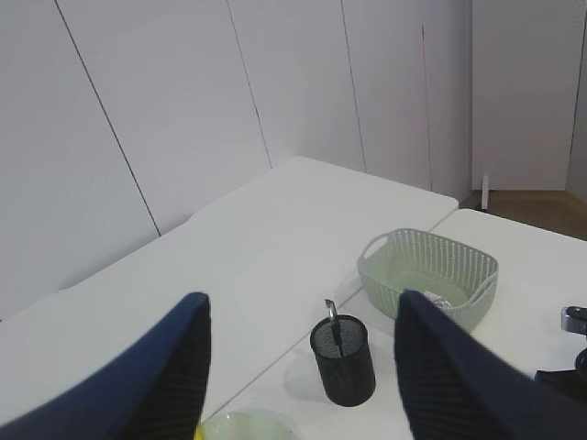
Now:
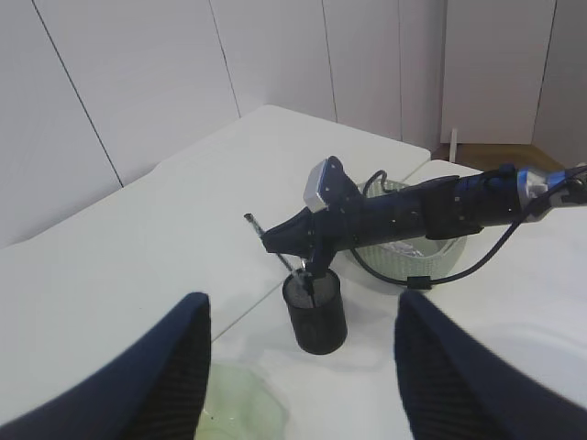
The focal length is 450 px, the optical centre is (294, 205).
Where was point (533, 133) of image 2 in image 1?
[567, 178]
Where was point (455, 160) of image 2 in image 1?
[487, 208]
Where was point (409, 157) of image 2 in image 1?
[436, 206]
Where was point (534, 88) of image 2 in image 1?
[565, 135]
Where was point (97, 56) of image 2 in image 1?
[141, 116]
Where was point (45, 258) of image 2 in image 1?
[85, 305]
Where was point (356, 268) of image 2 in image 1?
[385, 318]
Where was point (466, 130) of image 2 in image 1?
[498, 176]
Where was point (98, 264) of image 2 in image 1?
[134, 312]
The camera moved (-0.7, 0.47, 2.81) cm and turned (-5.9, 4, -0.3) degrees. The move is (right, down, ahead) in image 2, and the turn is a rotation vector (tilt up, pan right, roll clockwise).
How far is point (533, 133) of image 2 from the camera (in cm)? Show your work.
In image 1: (567, 178)
Lens distortion: small
With the camera's turn undone = (567, 178) rotated by (5.9, -4, 0.3) degrees = (529, 134)
Shift in x = 529 - 533 = -4 px, too small to triangulate
Estimated depth ≈ 200.4 cm
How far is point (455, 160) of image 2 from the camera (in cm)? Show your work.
In image 1: (487, 208)
Lens distortion: small
With the camera's turn undone = (487, 208) rotated by (5.9, -4, 0.3) degrees = (452, 163)
Shift in x = 452 - 455 = -3 px, too small to triangulate
Estimated depth ≈ 223.3 cm
